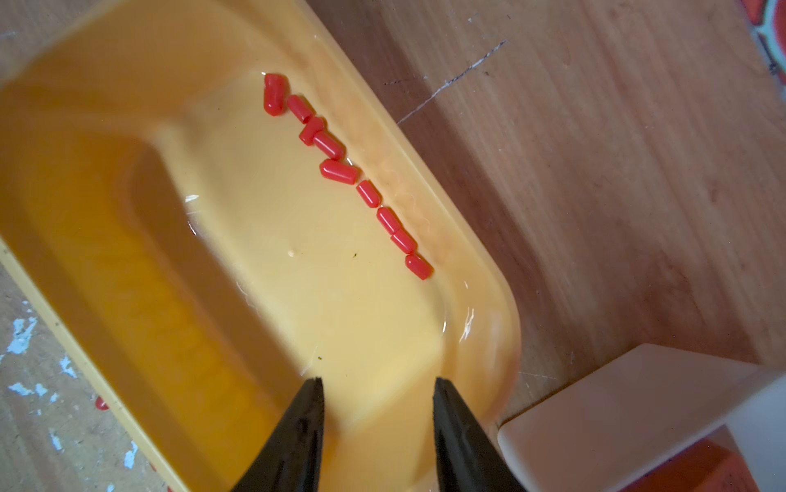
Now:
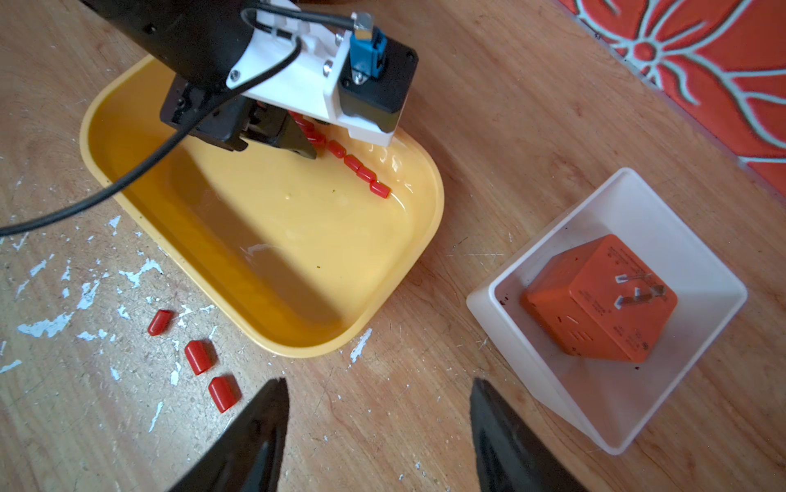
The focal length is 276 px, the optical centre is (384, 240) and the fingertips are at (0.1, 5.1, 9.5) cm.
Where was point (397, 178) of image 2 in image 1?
[446, 263]
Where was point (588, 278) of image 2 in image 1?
out of view
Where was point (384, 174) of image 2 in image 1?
[428, 245]
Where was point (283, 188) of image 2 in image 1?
[286, 238]
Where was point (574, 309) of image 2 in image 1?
out of view
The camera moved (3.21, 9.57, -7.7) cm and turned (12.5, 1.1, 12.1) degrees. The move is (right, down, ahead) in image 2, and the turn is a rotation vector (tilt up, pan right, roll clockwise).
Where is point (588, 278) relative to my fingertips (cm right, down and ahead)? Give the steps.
Same point in image 1: out of view, so can't triangulate
Depth ≈ 18.5 cm
Right of the camera = (x - centre x) * depth / focal length = (588 - 384) * 18.5 / 276 = 13.7 cm
Down from the camera = (y - centre y) * depth / focal length = (278 - 240) * 18.5 / 276 = 2.5 cm
From the fingertips = (right, down, depth) - fingertips = (13.7, 2.5, 18.5) - (0.1, 5.1, 9.5) = (13.6, -2.6, 9.0) cm
Between the fingers? no
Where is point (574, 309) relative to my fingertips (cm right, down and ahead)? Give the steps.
Same point in image 1: out of view, so can't triangulate
Depth ≈ 18.6 cm
Right of the camera ≈ 12.8 cm
Down from the camera ≈ 4.3 cm
From the fingertips = (right, down, depth) - fingertips = (12.8, 4.3, 18.6) - (0.1, 5.1, 9.5) = (12.7, -0.8, 9.1) cm
Between the fingers? no
